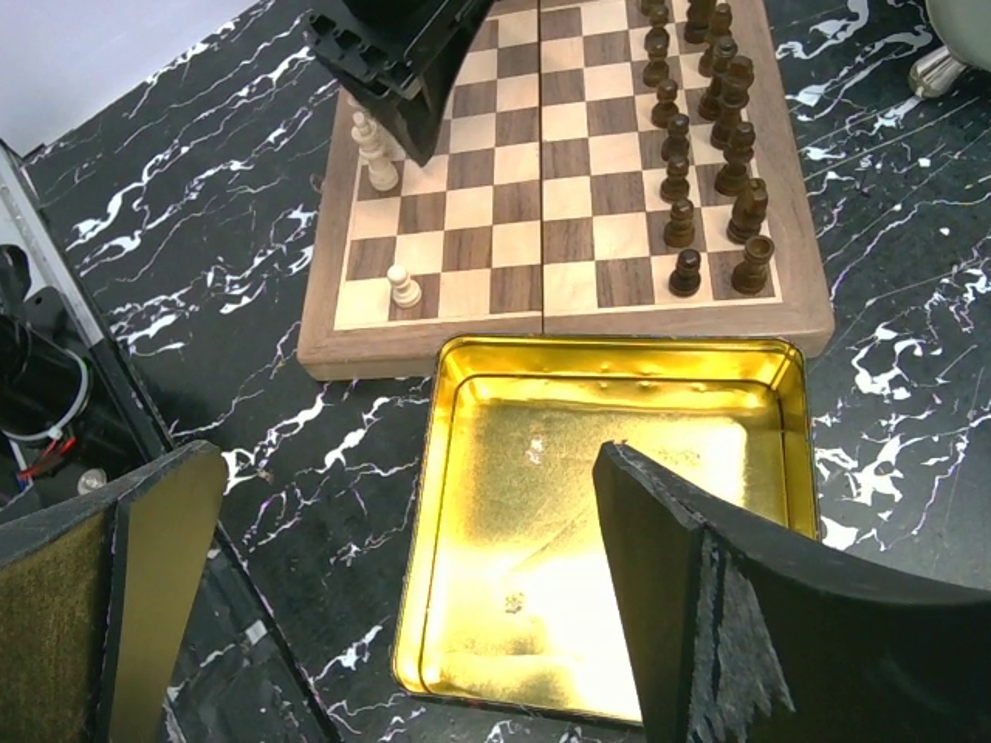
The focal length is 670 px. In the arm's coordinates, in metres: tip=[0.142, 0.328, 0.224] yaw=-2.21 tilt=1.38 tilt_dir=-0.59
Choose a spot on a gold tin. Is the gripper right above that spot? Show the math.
Gold tin: at (508, 626)
Where the gripper would land: (526, 609)
Error right in the picture ≈ -0.010 m
Error up in the picture ≈ -0.007 m
Picture right, in the arm's axes = (cos(yaw), sin(yaw)) = (cos(-2.21), sin(-2.21)) = (-0.597, -0.803)
Picture up, in the arm's axes = (-sin(yaw), cos(yaw)) = (0.803, -0.597)
Move = error right × picture right + error up × picture up = -0.010 × (-0.597, -0.803) + (-0.007) × (0.803, -0.597) = (0.000, 0.012) m
New position = tip + move = (0.142, 0.328) + (0.000, 0.012) = (0.142, 0.340) m
Length of the move = √(0.000² + 0.012²) = 0.012 m
Lined up (within 0.02 m)? 0.012 < 0.02, so yes
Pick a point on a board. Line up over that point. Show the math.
Board: at (522, 223)
Where the gripper would land: (526, 609)
Error right in the picture ≈ 0.017 m
Error up in the picture ≈ 0.212 m
Picture right, in the arm's axes = (cos(yaw), sin(yaw)) = (cos(-2.21), sin(-2.21)) = (-0.597, -0.803)
Picture up, in the arm's axes = (-sin(yaw), cos(yaw)) = (0.803, -0.597)
Move = error right × picture right + error up × picture up = 0.017 × (-0.597, -0.803) + 0.212 × (0.803, -0.597) = (0.160, -0.140) m
New position = tip + move = (0.142, 0.328) + (0.160, -0.140) = (0.302, 0.188) m
Length of the move = √(0.160² + (-0.140)²) = 0.213 m
Lined up already (within 0.02 m)? 0.213 ≥ 0.02, so no
